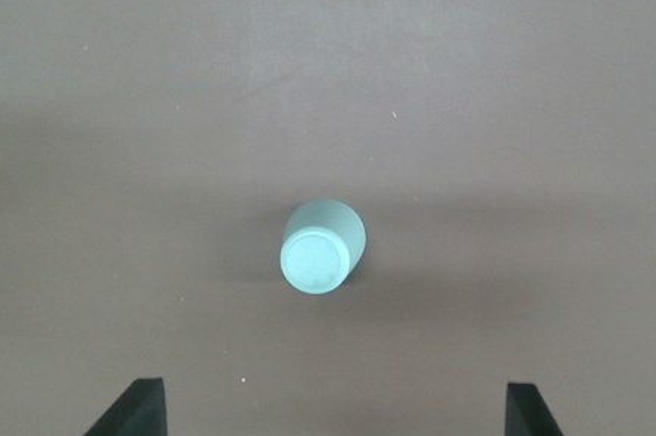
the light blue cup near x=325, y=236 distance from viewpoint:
46 centimeters.
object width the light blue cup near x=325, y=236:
6 centimeters.
